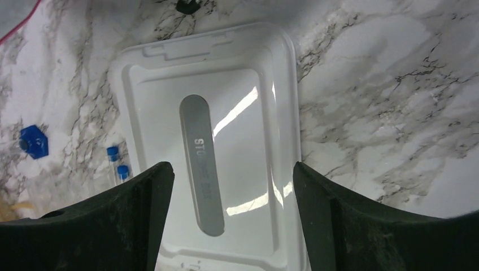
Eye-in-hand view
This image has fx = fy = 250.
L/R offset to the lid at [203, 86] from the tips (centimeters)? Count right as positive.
-3.4
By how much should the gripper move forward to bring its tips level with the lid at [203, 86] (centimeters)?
12.6
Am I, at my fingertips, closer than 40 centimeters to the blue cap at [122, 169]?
Yes.
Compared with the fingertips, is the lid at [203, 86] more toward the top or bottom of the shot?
Top.
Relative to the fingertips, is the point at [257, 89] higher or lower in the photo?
Higher.
